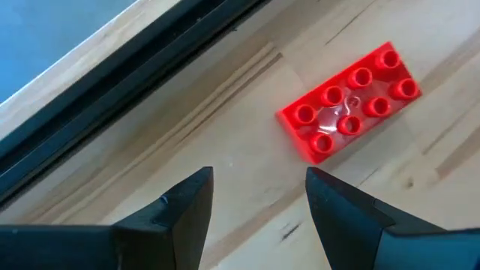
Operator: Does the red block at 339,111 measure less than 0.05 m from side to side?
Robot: yes
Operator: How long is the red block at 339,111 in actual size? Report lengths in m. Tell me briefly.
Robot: Measured end to end, the red block at 339,111 is approximately 0.063 m.
